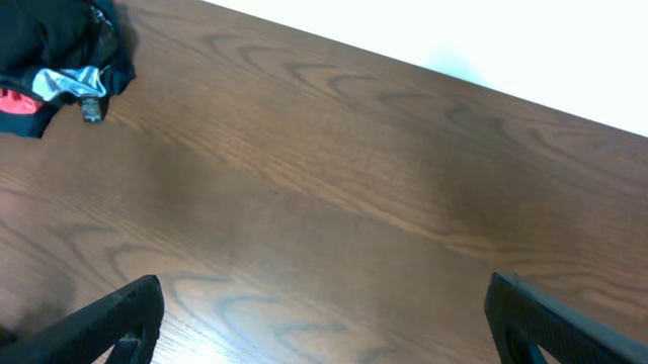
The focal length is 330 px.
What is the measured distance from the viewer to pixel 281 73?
2.232 feet

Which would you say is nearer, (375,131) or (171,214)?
(171,214)

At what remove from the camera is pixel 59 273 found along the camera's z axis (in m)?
0.534

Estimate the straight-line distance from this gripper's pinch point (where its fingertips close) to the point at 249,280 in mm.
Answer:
470

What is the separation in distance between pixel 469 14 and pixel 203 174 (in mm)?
540

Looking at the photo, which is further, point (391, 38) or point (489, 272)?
point (391, 38)

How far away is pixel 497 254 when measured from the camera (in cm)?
54.8

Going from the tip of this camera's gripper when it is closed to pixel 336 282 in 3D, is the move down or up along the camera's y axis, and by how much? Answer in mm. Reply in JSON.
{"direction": "down", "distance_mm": 131}

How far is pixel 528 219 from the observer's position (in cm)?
57.1

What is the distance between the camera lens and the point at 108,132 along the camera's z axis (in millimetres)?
627

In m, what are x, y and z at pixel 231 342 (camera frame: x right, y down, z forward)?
(-0.137, 0.248, 0.500)

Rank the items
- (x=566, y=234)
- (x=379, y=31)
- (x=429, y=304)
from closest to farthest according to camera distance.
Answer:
(x=429, y=304), (x=566, y=234), (x=379, y=31)

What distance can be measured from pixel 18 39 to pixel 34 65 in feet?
0.151

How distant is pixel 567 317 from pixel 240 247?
52.5 cm

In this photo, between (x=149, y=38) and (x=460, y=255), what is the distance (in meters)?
0.764

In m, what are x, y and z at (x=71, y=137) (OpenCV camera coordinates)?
(-0.478, -0.083, 0.623)

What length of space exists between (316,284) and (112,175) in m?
0.418

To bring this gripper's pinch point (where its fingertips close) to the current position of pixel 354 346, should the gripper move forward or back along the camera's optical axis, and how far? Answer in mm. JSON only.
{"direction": "forward", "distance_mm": 403}

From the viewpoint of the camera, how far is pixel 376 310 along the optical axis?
0.516m

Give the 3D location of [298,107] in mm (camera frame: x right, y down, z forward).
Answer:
(-45, -144, 650)

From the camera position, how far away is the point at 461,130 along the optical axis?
63.4 cm

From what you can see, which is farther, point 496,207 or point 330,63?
point 330,63

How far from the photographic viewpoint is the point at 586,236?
0.561 metres

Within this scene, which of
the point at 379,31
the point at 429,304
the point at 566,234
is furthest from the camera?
the point at 379,31

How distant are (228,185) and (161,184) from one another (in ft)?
0.397

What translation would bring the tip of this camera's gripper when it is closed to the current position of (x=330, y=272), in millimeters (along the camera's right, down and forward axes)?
(16, 116, 443)

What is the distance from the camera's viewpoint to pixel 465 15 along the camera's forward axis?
556mm
